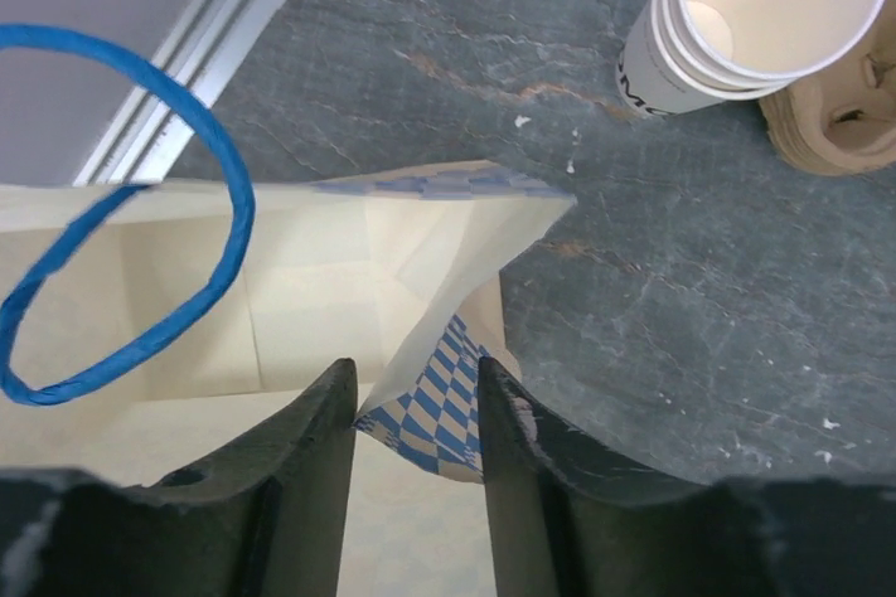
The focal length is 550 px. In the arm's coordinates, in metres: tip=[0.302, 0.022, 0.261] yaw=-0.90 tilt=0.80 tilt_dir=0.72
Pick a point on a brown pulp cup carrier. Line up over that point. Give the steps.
Brown pulp cup carrier: pixel (856, 116)
Where the gripper would land: (432, 301)
Gap right in the picture ≈ 0.267 m
Gap up in the picture ≈ 0.119 m
Picture right, in the arm's axes = (cos(yaw), sin(yaw)) = (cos(-0.90), sin(-0.90)) = (0.622, -0.783)
Picture up, in the arm's axes = (-sin(yaw), cos(yaw)) = (0.783, 0.622)
Move = gap right * picture right + gap up * picture up = 0.267 * (0.622, -0.783) + 0.119 * (0.783, 0.622) = (0.259, -0.135) m
Target = tip + move = (0.302, 0.022) + (0.259, -0.135) = (0.561, -0.113) m
Length of the move = sqrt(0.259^2 + (-0.135)^2) = 0.292 m
Lined up before the move (within 0.02 m)? 0.292 >= 0.02, so no
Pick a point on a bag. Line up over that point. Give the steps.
Bag: pixel (378, 246)
Where the gripper would land: (432, 301)
Gap right in the picture ≈ -0.039 m
Gap up in the picture ≈ 0.040 m
Picture right, in the arm's axes = (cos(yaw), sin(yaw)) = (cos(-0.90), sin(-0.90)) = (0.622, -0.783)
Picture up, in the arm's axes = (-sin(yaw), cos(yaw)) = (0.783, 0.622)
Move = gap right * picture right + gap up * picture up = -0.039 * (0.622, -0.783) + 0.040 * (0.783, 0.622) = (0.007, 0.055) m
Target = tip + move = (0.302, 0.022) + (0.007, 0.055) = (0.309, 0.077) m
Length of the move = sqrt(0.007^2 + 0.055^2) = 0.055 m
Lined up before the move (within 0.02 m)? 0.055 >= 0.02, so no
